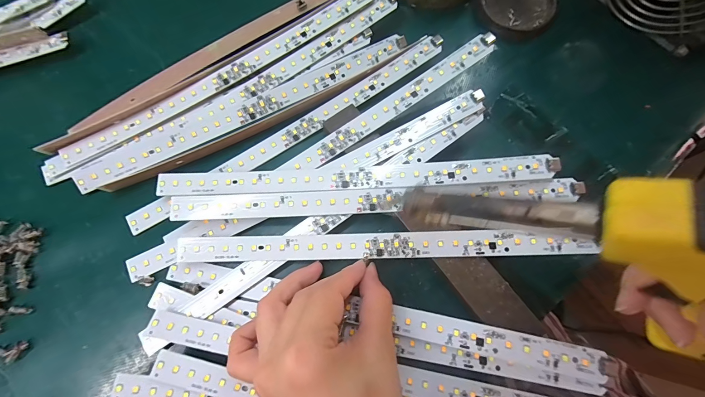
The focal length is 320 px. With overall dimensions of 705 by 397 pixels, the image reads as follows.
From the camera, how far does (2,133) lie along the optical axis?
261 mm

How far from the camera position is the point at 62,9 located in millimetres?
282

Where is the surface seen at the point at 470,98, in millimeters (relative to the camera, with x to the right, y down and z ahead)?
(87, -74, 233)

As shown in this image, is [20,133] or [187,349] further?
[20,133]

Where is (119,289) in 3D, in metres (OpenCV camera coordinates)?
(-0.167, 0.065, 0.226)

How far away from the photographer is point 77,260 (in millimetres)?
231

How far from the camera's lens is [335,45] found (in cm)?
26.7

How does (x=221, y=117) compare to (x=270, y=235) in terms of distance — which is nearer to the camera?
(x=270, y=235)

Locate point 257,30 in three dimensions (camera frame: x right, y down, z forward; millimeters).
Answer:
(-85, -150, 281)

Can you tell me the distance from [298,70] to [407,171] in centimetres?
12.8

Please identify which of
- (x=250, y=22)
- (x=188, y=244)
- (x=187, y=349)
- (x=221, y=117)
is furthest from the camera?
(x=250, y=22)

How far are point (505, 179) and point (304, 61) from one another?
0.185m

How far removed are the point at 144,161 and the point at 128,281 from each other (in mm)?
92

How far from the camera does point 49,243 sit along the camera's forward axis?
232 mm

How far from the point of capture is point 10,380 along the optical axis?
20.7cm

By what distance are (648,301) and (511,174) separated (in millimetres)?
100

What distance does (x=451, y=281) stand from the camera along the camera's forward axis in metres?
0.213

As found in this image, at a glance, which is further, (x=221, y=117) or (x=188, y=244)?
(x=221, y=117)

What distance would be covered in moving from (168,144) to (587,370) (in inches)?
12.71

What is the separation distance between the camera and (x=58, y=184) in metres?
0.246

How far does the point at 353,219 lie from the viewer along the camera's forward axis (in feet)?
0.742

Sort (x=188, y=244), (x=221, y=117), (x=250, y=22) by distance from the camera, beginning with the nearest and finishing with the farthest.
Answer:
(x=188, y=244) < (x=221, y=117) < (x=250, y=22)

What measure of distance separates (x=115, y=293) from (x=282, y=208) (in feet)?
0.438
